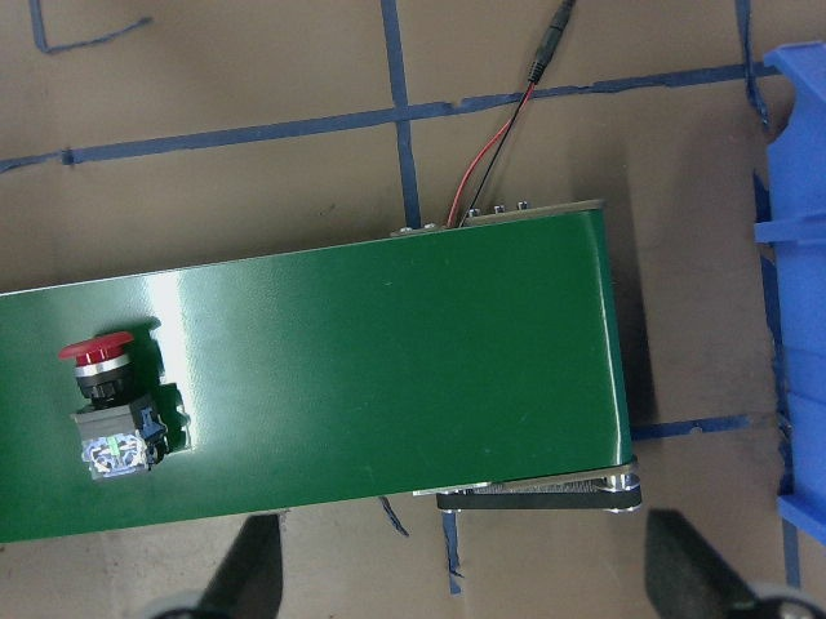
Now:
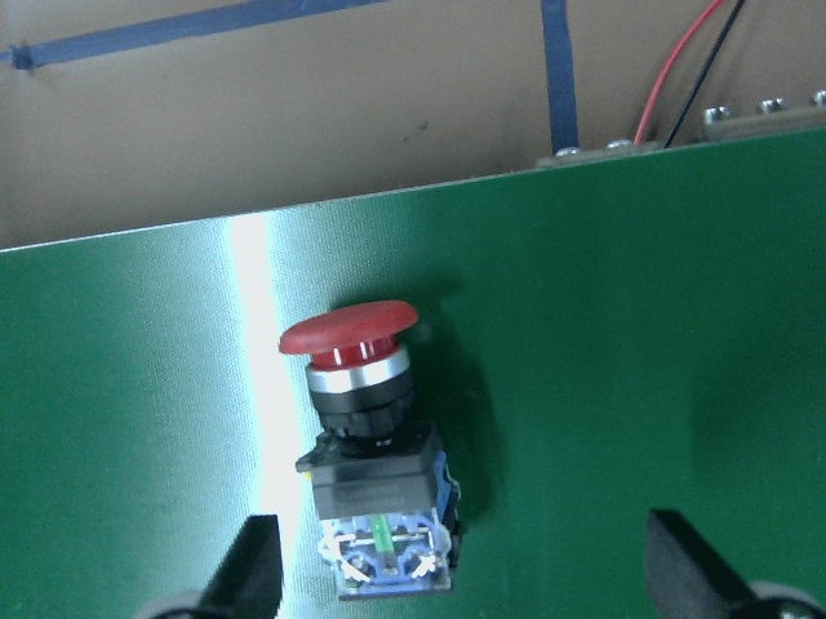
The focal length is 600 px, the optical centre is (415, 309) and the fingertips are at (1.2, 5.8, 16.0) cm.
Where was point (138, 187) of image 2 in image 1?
[143, 242]
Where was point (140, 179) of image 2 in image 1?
[144, 237]
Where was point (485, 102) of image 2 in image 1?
[367, 194]
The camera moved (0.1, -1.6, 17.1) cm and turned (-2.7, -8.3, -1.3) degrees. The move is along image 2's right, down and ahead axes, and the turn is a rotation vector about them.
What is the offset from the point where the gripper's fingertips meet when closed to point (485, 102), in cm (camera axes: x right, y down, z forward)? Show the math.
Match in image 1: (367, 194)
Lens distortion: small
With the camera's turn undone = (367, 194) rotated by (2.7, 8.3, 1.3) degrees = (457, 164)
Shift in y = 164 - 102 = 62 px
Pixels from centre = 164 - 309 = -145 px
Depth = (focal length * move down - pixels from centre * move ahead) / shift = (600 * (-1.6) - (-145) * 17.1) / 62 = (-960 - (-2479.5)) / 62 = 1519.5 / 62 = 24.5 cm
Right of the camera = (x - centre x) * depth / focal length = (485 - 415) * 24.5 / 600 = 2.9 cm
Down from the camera = (y - centre y) * depth / focal length = (102 - 309) * 24.5 / 600 = -8.5 cm
Offset = (right, down, depth) - fingertips = (2.9, -8.5, 24.5) - (1.2, 5.8, 16.0) = (1.7, -14.3, 8.5) cm
Would closing now pinch that exact spot? no
